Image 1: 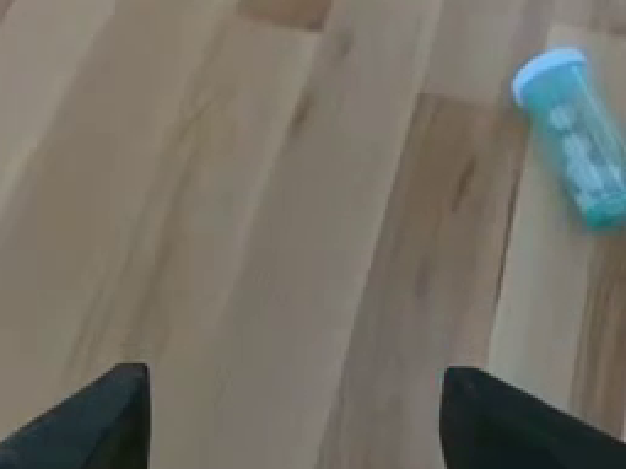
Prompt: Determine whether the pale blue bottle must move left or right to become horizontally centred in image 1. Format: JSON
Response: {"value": "left"}

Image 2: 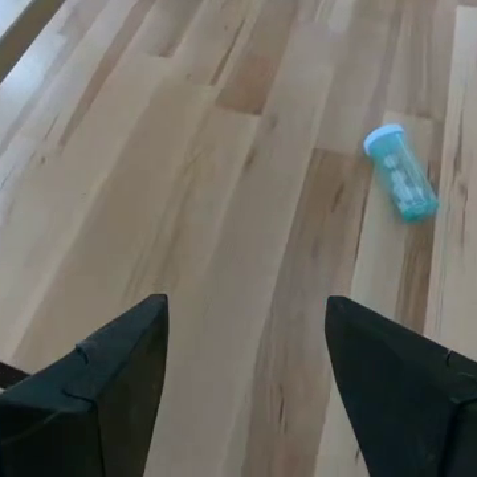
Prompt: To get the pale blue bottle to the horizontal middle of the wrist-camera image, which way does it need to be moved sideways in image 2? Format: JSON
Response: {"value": "left"}

